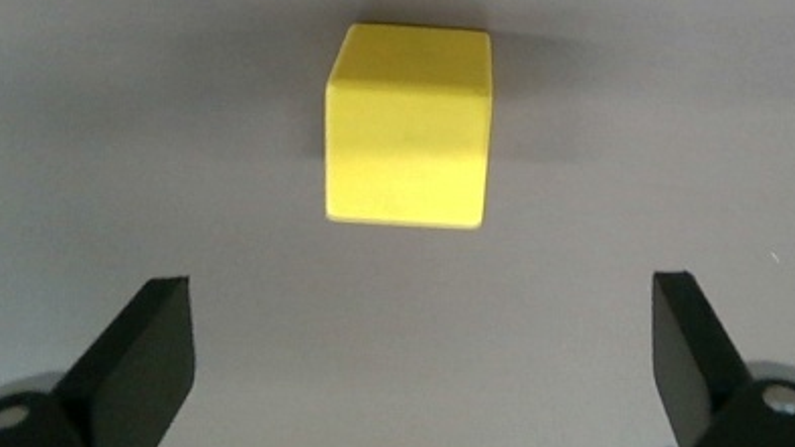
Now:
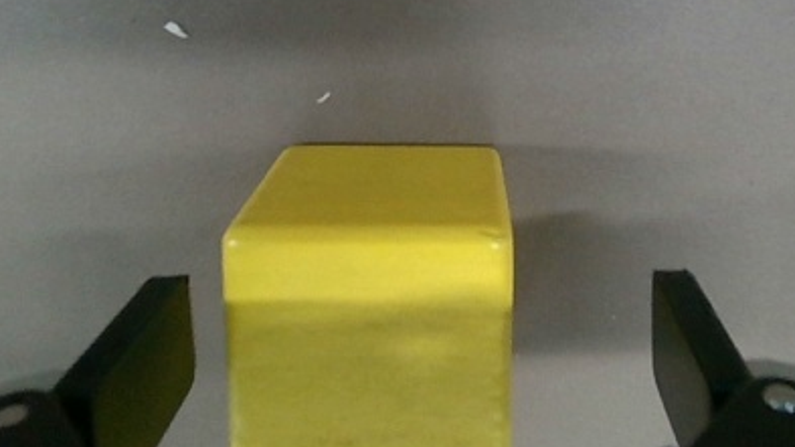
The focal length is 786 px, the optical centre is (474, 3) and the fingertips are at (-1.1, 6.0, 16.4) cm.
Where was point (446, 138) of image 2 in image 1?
[456, 22]
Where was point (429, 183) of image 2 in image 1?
[446, 55]
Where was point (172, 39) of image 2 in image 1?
out of view
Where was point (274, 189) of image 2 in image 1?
[349, 55]
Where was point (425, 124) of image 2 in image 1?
[444, 12]
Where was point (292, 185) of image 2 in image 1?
[360, 53]
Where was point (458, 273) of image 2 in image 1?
[460, 113]
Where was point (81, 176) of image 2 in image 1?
[218, 34]
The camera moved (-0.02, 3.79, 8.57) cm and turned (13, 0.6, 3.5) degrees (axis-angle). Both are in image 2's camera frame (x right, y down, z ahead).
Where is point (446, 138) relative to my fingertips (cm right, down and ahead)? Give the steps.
Same point in image 1: (456, 22)
Lens distortion: small
Without the rotation = (456, 22) rotated by (-13, -0.6, -3.5) degrees = (454, 206)
Disparity in y = 206 - 138 = 68 px
Pixels from centre = 206 - 3 = 203 px
Depth = (focal length * move down - pixels from centre * move ahead) / disparity = (786 * 3.79 - 203 * 8.57) / 68 = (2978.94 - 1739.71) / 68 = 1239.23 / 68 = 18.2 cm
Right of the camera = (x - centre x) * depth / focal length = (446 - 474) * 18.2 / 786 = -0.6 cm
Down from the camera = (y - centre y) * depth / focal length = (138 - 3) * 18.2 / 786 = 3.1 cm
From the fingertips = (right, down, depth) - fingertips = (-0.6, 3.1, 18.2) - (-1.1, 6.0, 16.4) = (0.5, -2.9, 1.8) cm
Would the fingertips close on that exact spot? no
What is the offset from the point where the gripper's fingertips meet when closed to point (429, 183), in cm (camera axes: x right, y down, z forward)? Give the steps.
Same point in image 1: (446, 55)
Lens distortion: small
Without the rotation = (446, 55) rotated by (-13, -0.6, -3.5) degrees = (445, 242)
Disparity in y = 242 - 183 = 59 px
Pixels from centre = 242 - 3 = 239 px
Depth = (focal length * move down - pixels from centre * move ahead) / disparity = (786 * 3.79 - 239 * 8.57) / 59 = (2978.94 - 2048.23) / 59 = 930.71 / 59 = 15.8 cm
Right of the camera = (x - centre x) * depth / focal length = (429 - 474) * 15.8 / 786 = -0.9 cm
Down from the camera = (y - centre y) * depth / focal length = (183 - 3) * 15.8 / 786 = 3.6 cm
From the fingertips = (right, down, depth) - fingertips = (-0.9, 3.6, 15.8) - (-1.1, 6.0, 16.4) = (0.2, -2.4, -0.6) cm
Would the fingertips close on that exact spot? no
